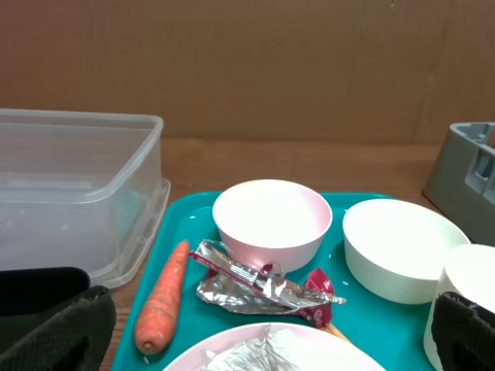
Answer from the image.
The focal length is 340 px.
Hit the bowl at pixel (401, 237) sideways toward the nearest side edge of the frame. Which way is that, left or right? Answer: right
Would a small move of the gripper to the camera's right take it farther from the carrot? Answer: yes
